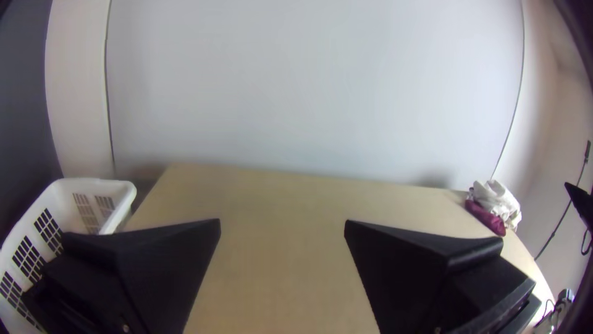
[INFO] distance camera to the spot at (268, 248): 35 centimetres.
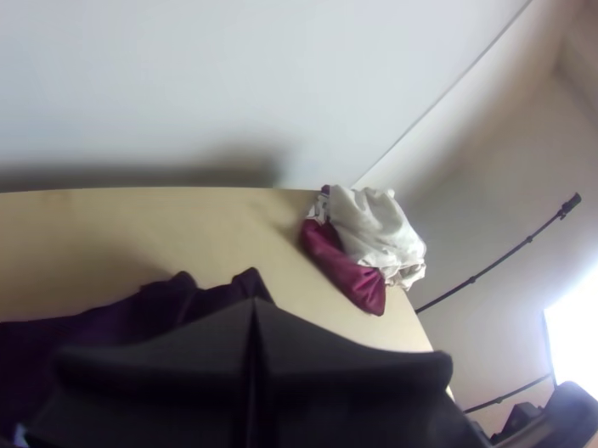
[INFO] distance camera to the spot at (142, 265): 30 centimetres.
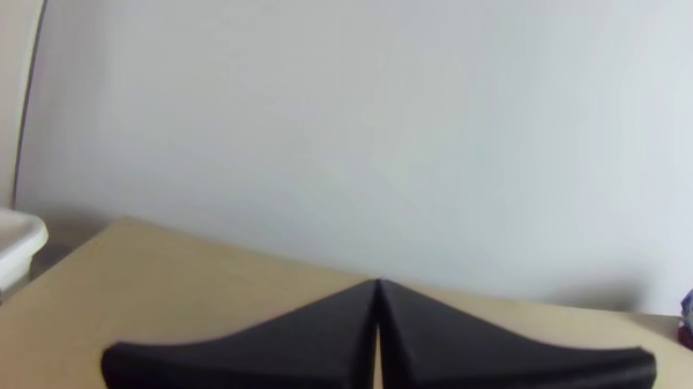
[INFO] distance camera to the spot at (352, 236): 67 centimetres.
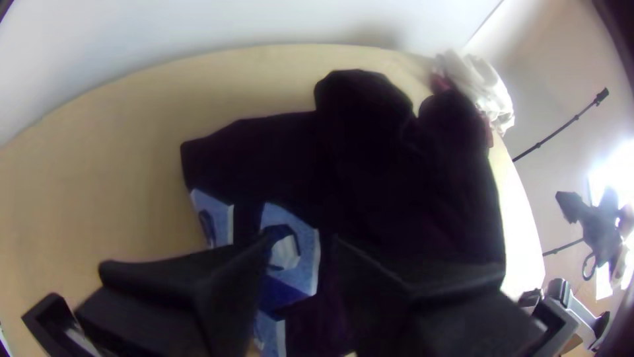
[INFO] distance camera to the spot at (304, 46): 34 centimetres.
